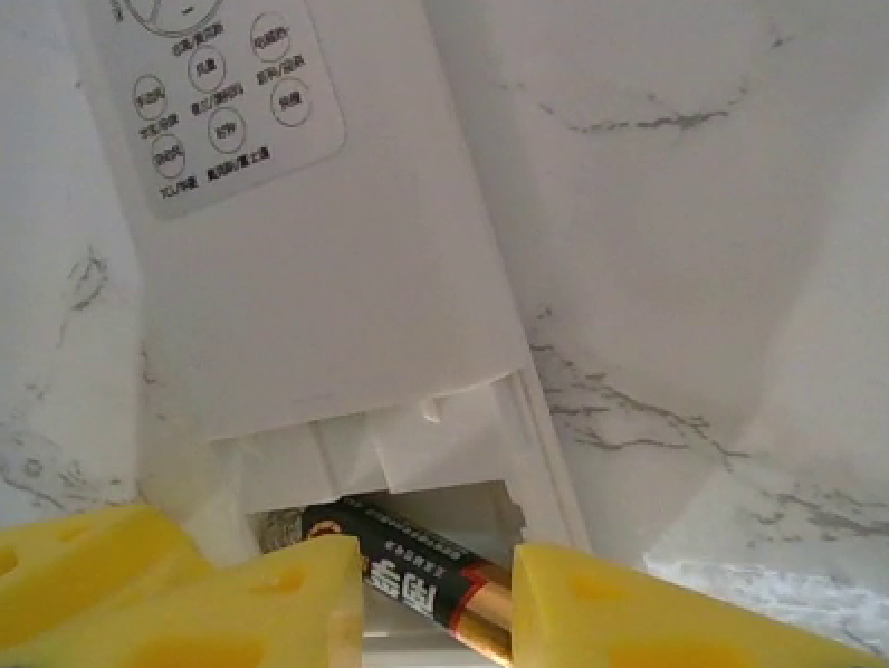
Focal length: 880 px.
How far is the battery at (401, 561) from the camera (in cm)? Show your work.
True size ~ 1.0 cm
Endpoints: (384, 596), (419, 525)
Apparent size = sqrt((419 - 384)**2 + (596 - 525)**2) = 79 px
Distance = focal length * true size / apparent size = 880 * 1.0 / 79 = 11.1 cm
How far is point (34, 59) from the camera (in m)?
0.156
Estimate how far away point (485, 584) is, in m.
0.109
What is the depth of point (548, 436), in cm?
11.7
